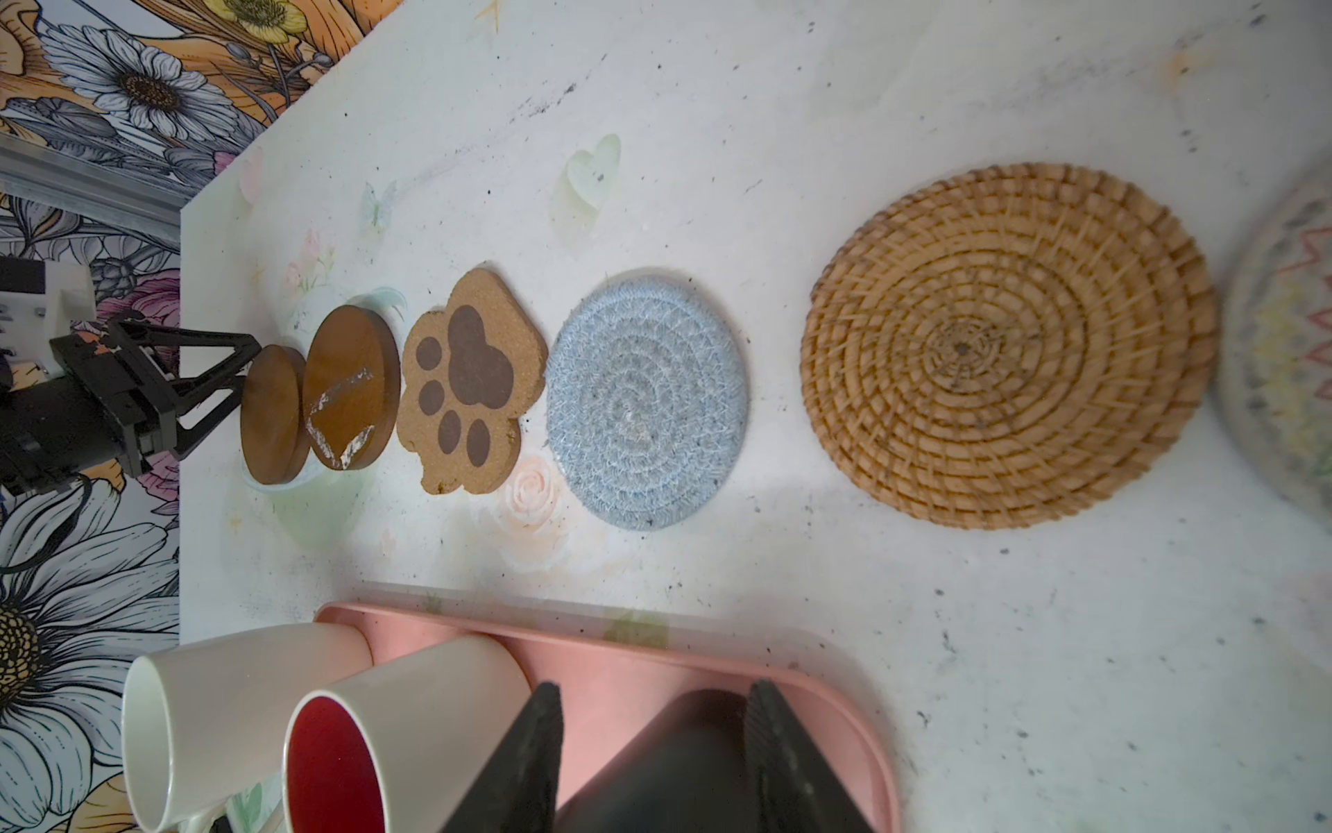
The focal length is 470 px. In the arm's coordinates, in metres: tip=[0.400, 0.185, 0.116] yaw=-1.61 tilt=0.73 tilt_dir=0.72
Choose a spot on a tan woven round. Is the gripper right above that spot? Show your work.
Tan woven round: at (1011, 345)
Where the gripper would land: (787, 587)
Error right in the image ≈ 0.072 m
Error up in the image ≈ 0.080 m
Image right, in the arm's axes = (cos(yaw), sin(yaw)) = (cos(-1.61), sin(-1.61)) = (-0.039, -0.999)
Image up, in the arm's axes = (-sin(yaw), cos(yaw)) = (0.999, -0.039)
Move = error right * image right + error up * image up = 0.072 * (-0.039, -0.999) + 0.080 * (0.999, -0.039) = (0.077, -0.075) m
Goal = tip + move = (0.400, 0.185) + (0.077, -0.075) = (0.477, 0.110) m
Distance to move = sqrt(0.077^2 + (-0.075)^2) = 0.107 m
Lined up (within 0.02 m)? 0.107 >= 0.02, so no
